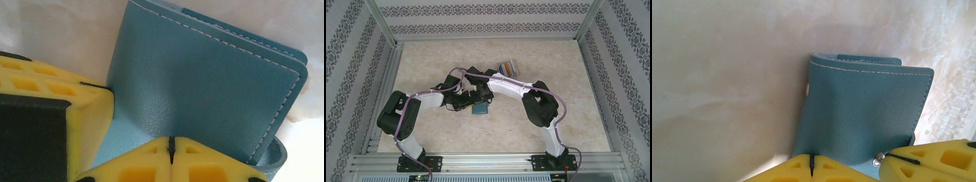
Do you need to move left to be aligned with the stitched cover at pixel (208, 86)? No
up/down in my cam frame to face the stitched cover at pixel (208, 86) Go up to aim at the stitched cover at pixel (208, 86).
